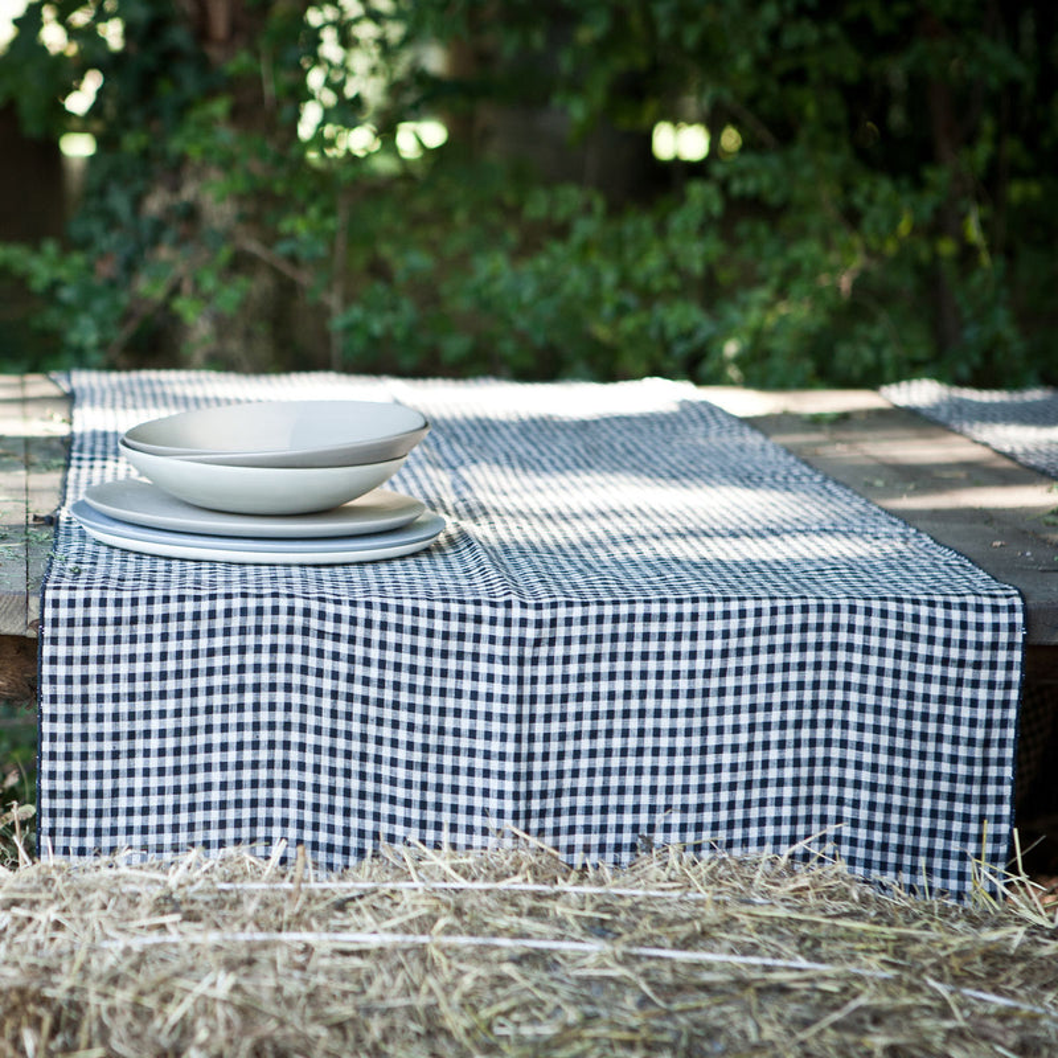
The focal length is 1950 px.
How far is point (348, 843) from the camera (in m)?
1.236
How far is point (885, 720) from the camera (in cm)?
126.0
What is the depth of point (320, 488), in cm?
124.2
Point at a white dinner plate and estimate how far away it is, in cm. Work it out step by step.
Position in the image: (255, 545)
Endpoints: (86, 532), (427, 545)
Span in pixels = sqrt((427 - 86)^2 + (545 - 532)^2) = 341 px
Actual span ≈ 21.7 cm
Depth = focal length * actual span / span in pixels = 1950 * 21.7 / 341 = 124.1 cm
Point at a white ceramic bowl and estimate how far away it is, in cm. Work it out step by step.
Position in the image: (286, 433)
Endpoints: (122, 438), (429, 427)
Span in pixels = sqrt((429 - 122)^2 + (438 - 427)^2) = 307 px
Actual span ≈ 20.9 cm
Depth = focal length * actual span / span in pixels = 1950 * 20.9 / 307 = 132.8 cm
